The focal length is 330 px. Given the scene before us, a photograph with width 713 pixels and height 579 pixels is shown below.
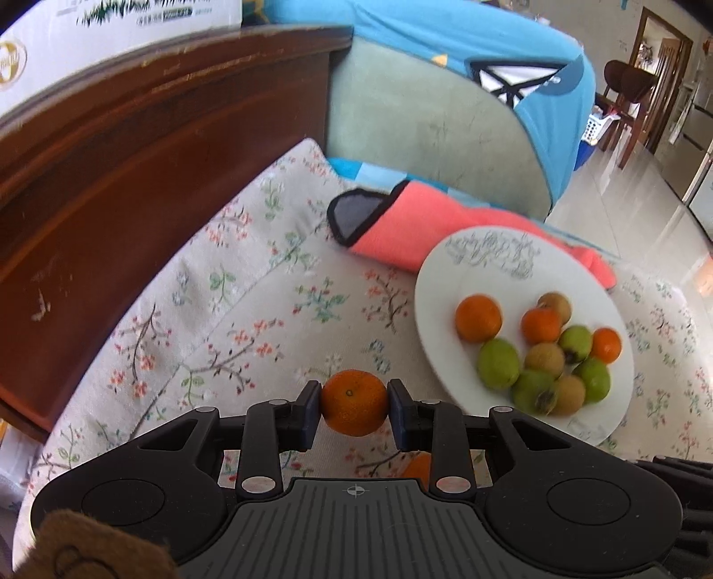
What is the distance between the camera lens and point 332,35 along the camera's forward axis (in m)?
0.26

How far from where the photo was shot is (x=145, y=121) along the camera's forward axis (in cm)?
14.5

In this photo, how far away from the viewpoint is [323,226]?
12.29 inches

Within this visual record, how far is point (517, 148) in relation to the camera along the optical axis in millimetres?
324

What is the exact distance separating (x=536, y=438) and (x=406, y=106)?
1.261 ft

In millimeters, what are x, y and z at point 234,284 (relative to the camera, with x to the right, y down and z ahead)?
(-95, -18, 244)

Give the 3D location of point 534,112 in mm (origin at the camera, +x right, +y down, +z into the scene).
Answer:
(196, -216, 282)

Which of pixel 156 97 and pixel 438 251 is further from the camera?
pixel 438 251

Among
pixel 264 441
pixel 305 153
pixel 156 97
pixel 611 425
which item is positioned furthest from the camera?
pixel 305 153

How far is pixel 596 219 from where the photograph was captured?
107.4 centimetres

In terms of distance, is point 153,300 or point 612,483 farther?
point 153,300

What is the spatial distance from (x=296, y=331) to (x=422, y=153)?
290 millimetres

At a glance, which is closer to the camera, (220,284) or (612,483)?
(612,483)

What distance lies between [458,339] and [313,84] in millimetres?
306

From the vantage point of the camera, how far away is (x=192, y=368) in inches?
7.92

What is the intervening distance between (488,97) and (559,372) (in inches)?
11.69

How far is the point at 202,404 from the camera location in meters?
0.18

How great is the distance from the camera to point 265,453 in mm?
72

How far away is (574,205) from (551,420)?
129.2cm

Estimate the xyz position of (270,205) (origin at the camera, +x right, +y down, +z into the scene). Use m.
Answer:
(-0.076, -0.090, 0.275)

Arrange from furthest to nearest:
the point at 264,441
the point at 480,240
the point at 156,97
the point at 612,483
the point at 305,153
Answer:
1. the point at 305,153
2. the point at 480,240
3. the point at 156,97
4. the point at 264,441
5. the point at 612,483

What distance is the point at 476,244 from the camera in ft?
0.88

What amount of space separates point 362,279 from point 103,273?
19.2 cm
